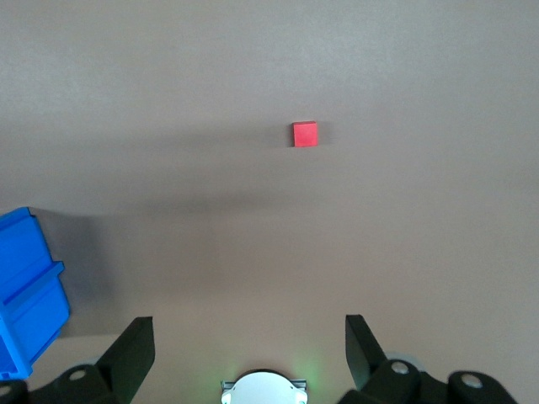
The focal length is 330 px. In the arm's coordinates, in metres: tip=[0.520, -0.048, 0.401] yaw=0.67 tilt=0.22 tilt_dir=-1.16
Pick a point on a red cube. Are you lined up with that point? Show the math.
Red cube: pixel (305, 134)
Where the gripper would land: (276, 161)
Gap right in the picture ≈ 0.046 m
Gap up in the picture ≈ 0.049 m
Picture right, in the arm's axes = (cos(yaw), sin(yaw)) = (cos(0.67), sin(0.67)) = (0.784, 0.621)
Picture up, in the arm's axes = (-sin(yaw), cos(yaw)) = (-0.621, 0.784)
Move = gap right * picture right + gap up * picture up = 0.046 * (0.784, 0.621) + 0.049 * (-0.621, 0.784) = (0.006, 0.067) m
Goal = tip + move = (0.520, -0.048) + (0.006, 0.067) = (0.526, 0.019) m
Length of the move = sqrt(0.006^2 + 0.067^2) = 0.067 m
Lined up (within 0.02 m)? 0.067 >= 0.02, so no
